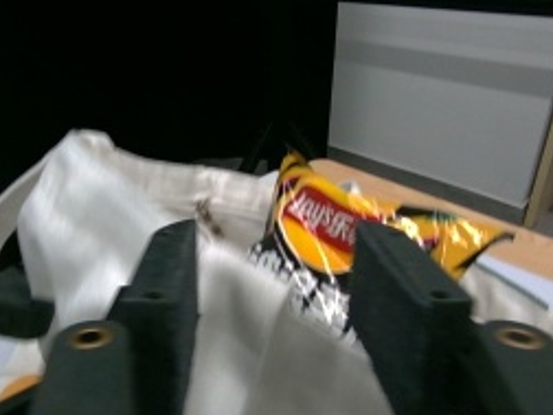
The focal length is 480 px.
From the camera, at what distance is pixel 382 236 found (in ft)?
0.335

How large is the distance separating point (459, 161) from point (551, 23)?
0.451 m

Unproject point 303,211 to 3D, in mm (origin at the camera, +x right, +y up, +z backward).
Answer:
(14, -3, -265)

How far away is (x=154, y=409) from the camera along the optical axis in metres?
0.078

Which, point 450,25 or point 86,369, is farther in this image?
point 450,25

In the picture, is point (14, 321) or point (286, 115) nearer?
point (14, 321)

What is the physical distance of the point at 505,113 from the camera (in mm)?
1413

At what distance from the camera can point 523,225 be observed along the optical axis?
1.525 metres

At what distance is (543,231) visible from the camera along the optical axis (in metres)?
1.502

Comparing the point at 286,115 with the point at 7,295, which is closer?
the point at 7,295

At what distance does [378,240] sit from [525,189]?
1.549m

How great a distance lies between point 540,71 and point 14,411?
1.496 meters

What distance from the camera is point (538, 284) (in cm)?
42.6

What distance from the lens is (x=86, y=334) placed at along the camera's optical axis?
69 mm

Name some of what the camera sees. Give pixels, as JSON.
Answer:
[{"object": "shiny chip packet", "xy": [343, 229]}]

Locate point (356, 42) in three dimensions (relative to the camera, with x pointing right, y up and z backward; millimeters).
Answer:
(257, 536, -1607)

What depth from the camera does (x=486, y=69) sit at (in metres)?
1.397

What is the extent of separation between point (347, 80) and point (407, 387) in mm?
1695
